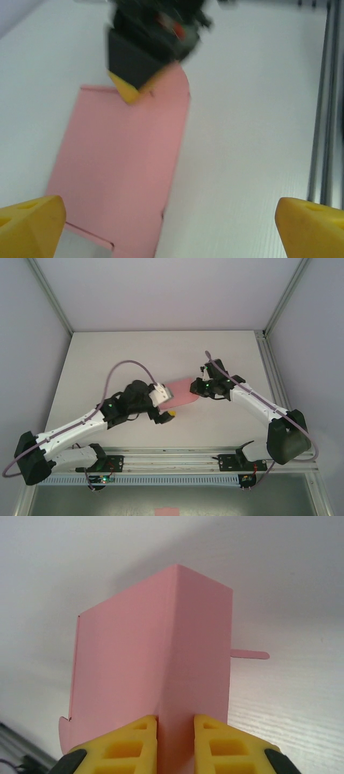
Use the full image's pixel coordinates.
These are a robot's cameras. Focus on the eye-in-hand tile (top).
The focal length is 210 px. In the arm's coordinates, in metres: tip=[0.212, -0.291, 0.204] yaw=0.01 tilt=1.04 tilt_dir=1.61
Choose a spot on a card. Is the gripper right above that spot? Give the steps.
Card: pixel (124, 167)
Going straight down, the gripper lands at: (183, 243)
Gap right in the picture ≈ -0.052 m
Gap up in the picture ≈ 0.058 m
Picture right, in the arm's axes = (cos(yaw), sin(yaw)) = (cos(0.01), sin(0.01)) = (1.000, 0.010)
Picture up, in the arm's axes = (-sin(yaw), cos(yaw)) = (-0.010, 1.000)
Move = gap right · picture right + gap up · picture up = -0.052 · (1.000, 0.010) + 0.058 · (-0.010, 1.000) = (-0.053, 0.057) m
New position = tip + move = (0.212, -0.291) + (-0.053, 0.057) = (0.159, -0.234) m
Length of the move = √((-0.053)² + 0.057²) = 0.078 m
Lined up (within 0.02 m)? 0.078 ≥ 0.02, so no
